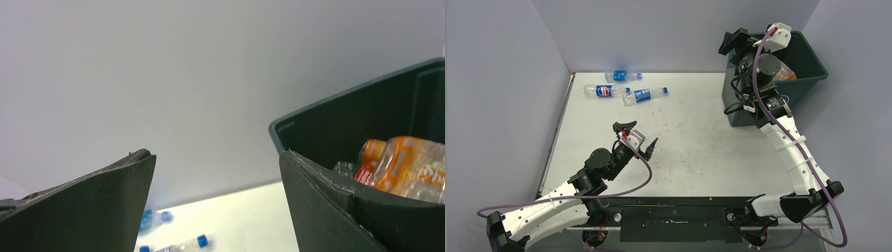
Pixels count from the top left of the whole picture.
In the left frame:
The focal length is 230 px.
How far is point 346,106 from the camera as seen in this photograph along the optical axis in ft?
1.311

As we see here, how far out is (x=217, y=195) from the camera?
0.761m

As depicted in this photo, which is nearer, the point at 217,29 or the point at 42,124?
the point at 217,29

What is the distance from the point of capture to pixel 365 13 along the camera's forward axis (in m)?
0.422

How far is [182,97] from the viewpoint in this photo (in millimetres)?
540

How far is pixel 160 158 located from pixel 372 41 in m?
0.587

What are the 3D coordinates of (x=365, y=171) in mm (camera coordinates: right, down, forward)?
(263, 83, 411)

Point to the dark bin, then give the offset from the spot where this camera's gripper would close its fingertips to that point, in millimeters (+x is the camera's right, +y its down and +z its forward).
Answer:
(341, 100), offset (213, -62, 243)

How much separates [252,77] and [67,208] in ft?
1.557

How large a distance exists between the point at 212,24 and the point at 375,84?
309mm

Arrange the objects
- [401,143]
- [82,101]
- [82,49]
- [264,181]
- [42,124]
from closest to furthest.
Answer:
[401,143] < [82,49] < [82,101] < [42,124] < [264,181]

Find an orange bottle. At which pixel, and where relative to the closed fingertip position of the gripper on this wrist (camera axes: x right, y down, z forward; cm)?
(399, 160), offset (26.1, 3.2, 17.6)

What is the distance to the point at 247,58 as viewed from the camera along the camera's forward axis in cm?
48.0

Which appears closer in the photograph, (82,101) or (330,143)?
(330,143)

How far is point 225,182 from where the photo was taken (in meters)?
0.725

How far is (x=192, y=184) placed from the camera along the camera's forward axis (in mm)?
730

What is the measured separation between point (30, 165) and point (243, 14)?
74.3 cm

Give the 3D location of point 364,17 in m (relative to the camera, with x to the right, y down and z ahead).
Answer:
(0.272, -0.205, 0.427)

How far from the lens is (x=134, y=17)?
0.431 metres
